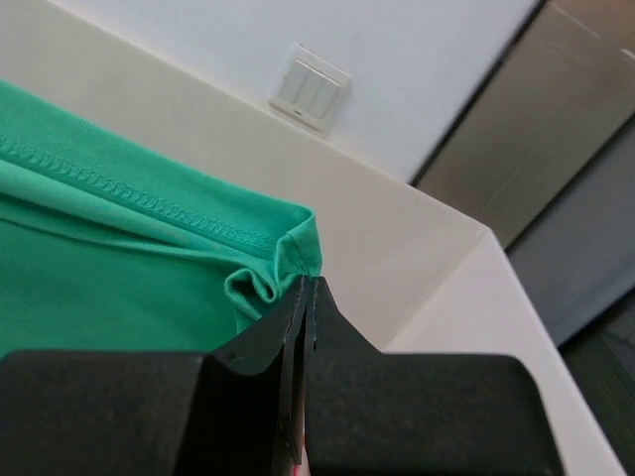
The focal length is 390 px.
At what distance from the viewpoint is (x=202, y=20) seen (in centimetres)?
50.6

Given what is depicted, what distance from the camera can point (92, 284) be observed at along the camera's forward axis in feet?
0.563

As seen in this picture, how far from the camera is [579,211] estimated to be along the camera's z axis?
274.0 cm

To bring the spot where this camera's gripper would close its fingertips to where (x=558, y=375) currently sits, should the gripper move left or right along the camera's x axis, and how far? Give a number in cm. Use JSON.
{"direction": "right", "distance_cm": 23.0}

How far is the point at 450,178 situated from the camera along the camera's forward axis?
301.5cm

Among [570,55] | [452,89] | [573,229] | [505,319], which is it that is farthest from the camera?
[573,229]

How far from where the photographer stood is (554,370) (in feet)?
1.245

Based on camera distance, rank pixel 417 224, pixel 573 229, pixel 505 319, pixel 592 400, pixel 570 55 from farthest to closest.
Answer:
pixel 573 229 → pixel 570 55 → pixel 592 400 → pixel 417 224 → pixel 505 319

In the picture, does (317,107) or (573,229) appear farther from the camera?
(573,229)

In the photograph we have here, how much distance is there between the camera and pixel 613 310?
223.0 centimetres

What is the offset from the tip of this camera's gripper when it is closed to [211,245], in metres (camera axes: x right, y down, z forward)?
(-0.045, -0.015, 0.024)

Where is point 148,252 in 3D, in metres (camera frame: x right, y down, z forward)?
(-0.079, 0.008, 0.171)

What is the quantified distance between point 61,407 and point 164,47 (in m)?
0.600

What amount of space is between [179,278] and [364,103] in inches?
17.34

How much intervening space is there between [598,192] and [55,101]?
10.136 feet

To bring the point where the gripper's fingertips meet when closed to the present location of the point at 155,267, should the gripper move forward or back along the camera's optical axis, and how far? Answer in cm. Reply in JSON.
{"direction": "forward", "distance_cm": 2.4}

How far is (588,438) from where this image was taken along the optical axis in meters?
0.319

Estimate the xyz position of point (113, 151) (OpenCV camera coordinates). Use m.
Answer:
(-0.095, -0.038, 0.173)

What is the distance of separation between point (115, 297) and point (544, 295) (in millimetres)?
3111

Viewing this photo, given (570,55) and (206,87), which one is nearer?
(206,87)

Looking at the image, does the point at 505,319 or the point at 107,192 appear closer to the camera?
the point at 107,192

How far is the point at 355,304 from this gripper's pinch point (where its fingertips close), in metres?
0.555

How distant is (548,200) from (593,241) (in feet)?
1.920

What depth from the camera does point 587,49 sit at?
2.442 metres

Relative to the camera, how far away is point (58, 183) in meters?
0.166

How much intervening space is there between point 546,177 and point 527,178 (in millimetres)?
136

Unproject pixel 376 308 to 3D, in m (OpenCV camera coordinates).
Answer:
(0.089, 0.131, 0.691)
